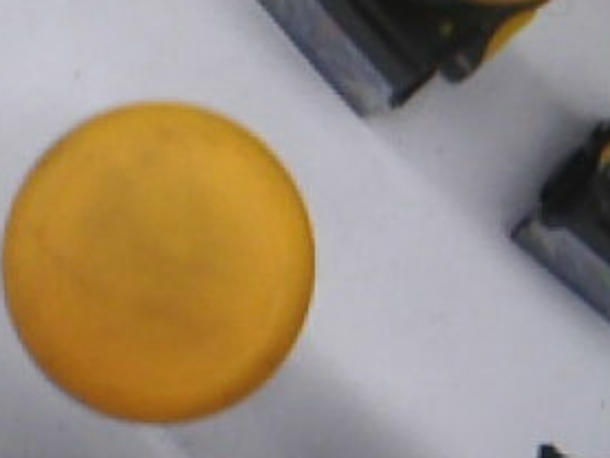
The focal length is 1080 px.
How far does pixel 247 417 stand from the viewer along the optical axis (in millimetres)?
203

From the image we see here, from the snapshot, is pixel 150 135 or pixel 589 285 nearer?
pixel 150 135

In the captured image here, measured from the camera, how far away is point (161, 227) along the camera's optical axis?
129 mm

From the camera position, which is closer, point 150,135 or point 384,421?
point 150,135

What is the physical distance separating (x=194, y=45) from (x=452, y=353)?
0.077 metres

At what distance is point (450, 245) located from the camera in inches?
8.41

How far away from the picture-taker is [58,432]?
0.196 metres

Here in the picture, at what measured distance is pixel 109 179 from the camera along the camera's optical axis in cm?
12.8

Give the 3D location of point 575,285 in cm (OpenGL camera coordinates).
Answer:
(5.1, -1.1, -21.4)

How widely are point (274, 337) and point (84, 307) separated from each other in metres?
0.023

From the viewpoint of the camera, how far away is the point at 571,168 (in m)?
0.207

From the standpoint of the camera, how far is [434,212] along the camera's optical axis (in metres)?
0.214

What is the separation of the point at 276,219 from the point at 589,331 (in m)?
0.106

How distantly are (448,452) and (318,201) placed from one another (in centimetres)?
5.4

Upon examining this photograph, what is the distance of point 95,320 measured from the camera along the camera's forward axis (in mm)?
126

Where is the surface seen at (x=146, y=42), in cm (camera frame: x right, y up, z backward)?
(-3.0, 3.5, -20.6)

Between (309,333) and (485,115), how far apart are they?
5.5 centimetres

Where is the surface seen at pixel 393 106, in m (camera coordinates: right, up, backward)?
(0.015, 0.022, -0.197)

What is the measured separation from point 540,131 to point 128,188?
0.113m

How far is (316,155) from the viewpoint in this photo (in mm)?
210
